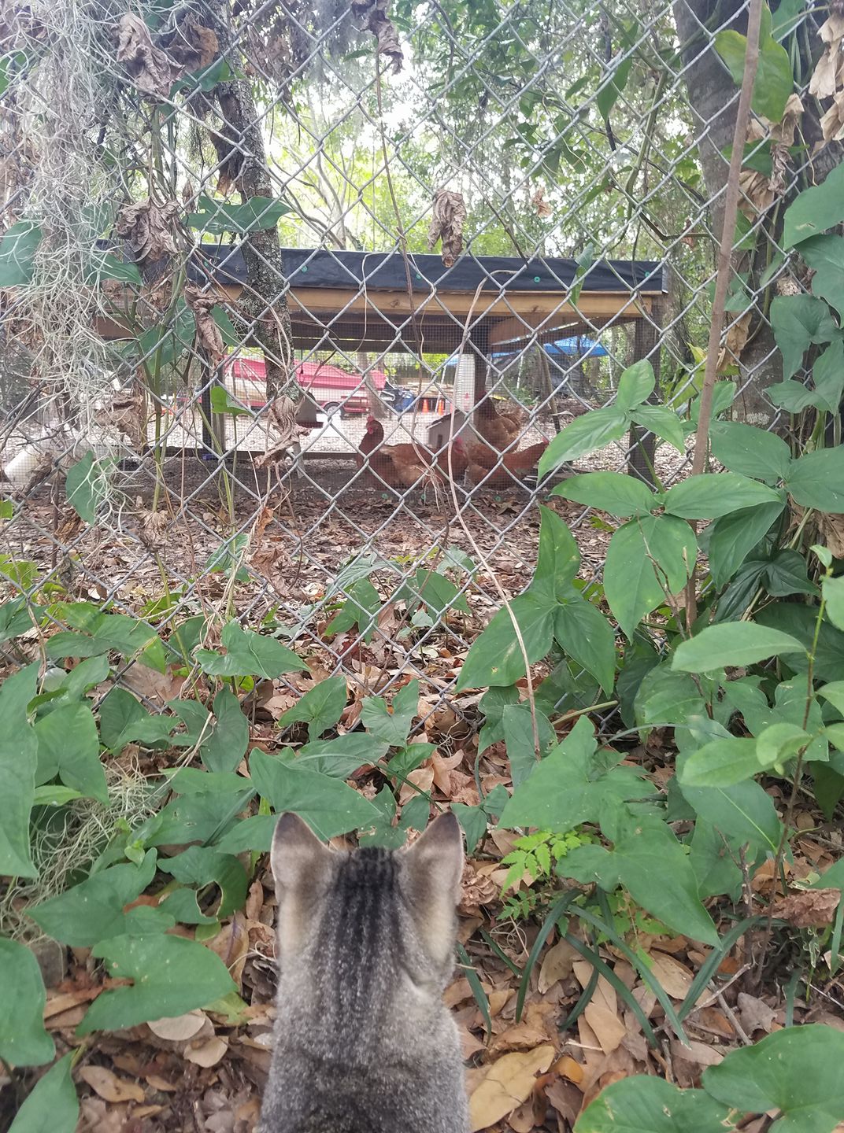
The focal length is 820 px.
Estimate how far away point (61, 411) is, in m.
1.751
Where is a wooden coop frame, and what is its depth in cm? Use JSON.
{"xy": [448, 303], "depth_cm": 365.3}
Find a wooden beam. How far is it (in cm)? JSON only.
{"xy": [466, 305], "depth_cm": 361.2}
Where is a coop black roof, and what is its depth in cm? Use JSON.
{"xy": [431, 271], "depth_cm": 344.3}
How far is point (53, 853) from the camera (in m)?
1.625
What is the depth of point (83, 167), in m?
1.661
